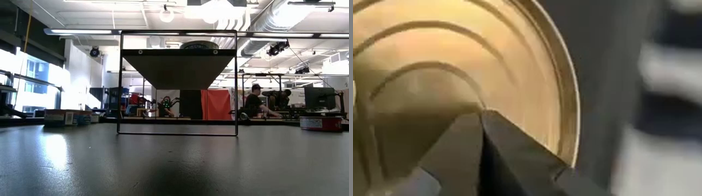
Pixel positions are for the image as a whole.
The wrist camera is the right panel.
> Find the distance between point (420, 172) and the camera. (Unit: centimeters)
Roughly 7.1 centimeters.
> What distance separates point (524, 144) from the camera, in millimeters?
Roughly 87 millimeters.
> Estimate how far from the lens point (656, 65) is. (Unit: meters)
Roughly 0.165 meters.
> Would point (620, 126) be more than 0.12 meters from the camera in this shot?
Yep.
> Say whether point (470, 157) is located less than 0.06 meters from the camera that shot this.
Nope.
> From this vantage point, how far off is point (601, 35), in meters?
Roughly 0.149 meters.
